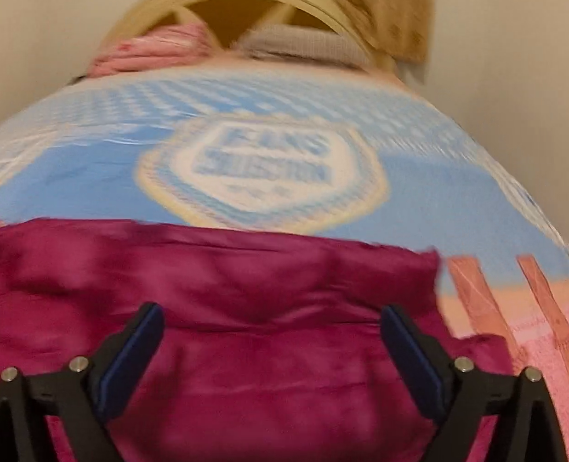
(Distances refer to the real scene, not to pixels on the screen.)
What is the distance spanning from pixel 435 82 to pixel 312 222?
170.7 centimetres

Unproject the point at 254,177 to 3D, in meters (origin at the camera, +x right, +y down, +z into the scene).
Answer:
(-0.035, -0.065, 0.333)

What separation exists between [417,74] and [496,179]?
134.1cm

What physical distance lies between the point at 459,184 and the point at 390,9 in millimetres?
1361

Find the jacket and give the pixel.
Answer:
(231, 350)

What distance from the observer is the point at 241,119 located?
472mm

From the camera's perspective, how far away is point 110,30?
116.5cm

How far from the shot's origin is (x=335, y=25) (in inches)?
47.38

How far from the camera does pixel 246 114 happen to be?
0.499m

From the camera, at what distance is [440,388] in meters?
0.060

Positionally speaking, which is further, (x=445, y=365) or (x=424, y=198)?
(x=424, y=198)

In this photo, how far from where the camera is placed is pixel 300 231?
26.8 centimetres

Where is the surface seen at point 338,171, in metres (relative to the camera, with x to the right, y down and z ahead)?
(0.070, -0.077, 0.359)

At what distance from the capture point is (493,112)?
4.130 feet

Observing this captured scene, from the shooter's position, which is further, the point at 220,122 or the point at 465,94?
the point at 465,94

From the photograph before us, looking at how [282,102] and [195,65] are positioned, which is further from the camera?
[195,65]

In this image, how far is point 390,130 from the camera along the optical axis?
1.684 feet

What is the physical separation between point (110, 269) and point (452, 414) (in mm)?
162
